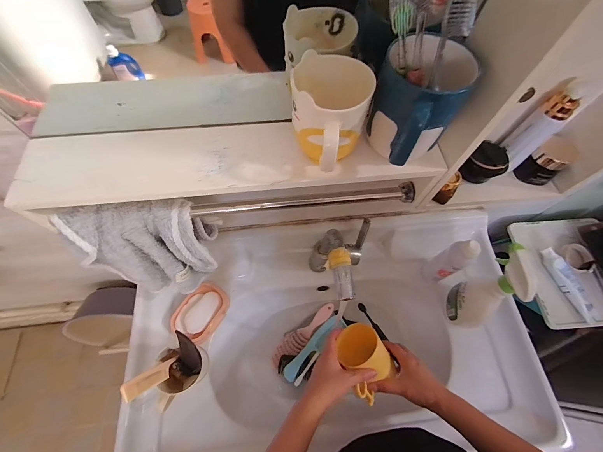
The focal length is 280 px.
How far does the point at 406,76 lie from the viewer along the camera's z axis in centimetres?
23.8

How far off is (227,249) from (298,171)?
36.5 cm

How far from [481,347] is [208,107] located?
27.42 inches

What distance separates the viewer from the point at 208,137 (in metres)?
0.344

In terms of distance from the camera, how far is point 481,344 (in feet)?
1.943

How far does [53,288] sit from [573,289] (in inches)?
59.90

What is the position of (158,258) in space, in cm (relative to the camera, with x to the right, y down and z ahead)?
(-21.6, 5.0, 41.5)

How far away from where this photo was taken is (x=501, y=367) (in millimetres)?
574

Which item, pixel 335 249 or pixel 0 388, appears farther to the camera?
pixel 0 388

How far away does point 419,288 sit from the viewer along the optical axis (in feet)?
2.113

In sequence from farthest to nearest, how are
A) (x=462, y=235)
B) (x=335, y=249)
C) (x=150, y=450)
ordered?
(x=462, y=235)
(x=150, y=450)
(x=335, y=249)

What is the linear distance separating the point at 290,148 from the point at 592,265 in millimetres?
800

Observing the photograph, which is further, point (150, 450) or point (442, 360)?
point (442, 360)

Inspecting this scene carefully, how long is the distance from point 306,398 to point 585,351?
1216 millimetres

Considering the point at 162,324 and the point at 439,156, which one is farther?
the point at 162,324

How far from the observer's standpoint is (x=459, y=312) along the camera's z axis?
0.570 metres

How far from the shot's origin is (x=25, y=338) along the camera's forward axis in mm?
1317

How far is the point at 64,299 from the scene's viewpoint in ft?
3.322

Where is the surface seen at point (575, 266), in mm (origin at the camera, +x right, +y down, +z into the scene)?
(686, 102, 689)

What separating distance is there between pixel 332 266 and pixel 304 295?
315mm

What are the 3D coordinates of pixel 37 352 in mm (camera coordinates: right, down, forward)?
(-1217, 583, 1271)

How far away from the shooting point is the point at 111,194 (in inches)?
12.14

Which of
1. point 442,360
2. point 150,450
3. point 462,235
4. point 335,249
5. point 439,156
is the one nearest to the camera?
point 439,156
